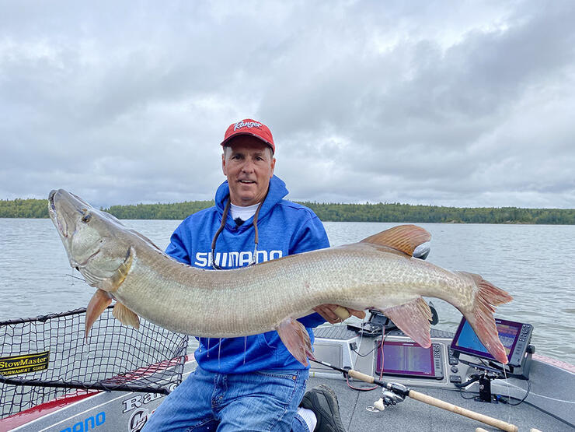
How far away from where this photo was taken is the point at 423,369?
422 centimetres

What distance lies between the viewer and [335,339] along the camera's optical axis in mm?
4602

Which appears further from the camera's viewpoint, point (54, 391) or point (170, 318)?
point (54, 391)

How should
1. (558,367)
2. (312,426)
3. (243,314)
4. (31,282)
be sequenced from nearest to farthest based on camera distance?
(243,314), (312,426), (558,367), (31,282)

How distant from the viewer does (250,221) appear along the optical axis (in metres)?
2.62

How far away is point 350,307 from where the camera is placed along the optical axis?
198 centimetres

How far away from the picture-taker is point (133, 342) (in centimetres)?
768

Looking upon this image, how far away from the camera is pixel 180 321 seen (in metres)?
1.92

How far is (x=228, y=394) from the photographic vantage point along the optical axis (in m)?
2.33

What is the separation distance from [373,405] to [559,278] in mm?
17342

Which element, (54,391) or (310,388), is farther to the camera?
(310,388)

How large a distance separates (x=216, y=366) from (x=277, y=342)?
0.41 m

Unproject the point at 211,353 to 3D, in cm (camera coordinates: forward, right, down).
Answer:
(247, -48, 88)

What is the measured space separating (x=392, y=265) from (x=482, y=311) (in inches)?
20.8

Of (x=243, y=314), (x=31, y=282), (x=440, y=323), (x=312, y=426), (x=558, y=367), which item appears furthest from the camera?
(x=31, y=282)

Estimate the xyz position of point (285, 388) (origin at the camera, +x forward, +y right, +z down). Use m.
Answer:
(2.30, -0.01, 1.02)

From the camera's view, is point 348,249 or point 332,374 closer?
point 348,249

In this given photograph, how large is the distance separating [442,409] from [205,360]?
2.43m

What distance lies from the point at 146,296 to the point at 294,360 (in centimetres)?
100

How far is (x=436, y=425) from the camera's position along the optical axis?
348 centimetres

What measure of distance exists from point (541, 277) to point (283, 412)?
1894 centimetres

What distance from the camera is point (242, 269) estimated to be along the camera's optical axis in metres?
2.00

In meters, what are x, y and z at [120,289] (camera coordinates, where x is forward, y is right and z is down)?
(1.93, -0.84, 0.37)
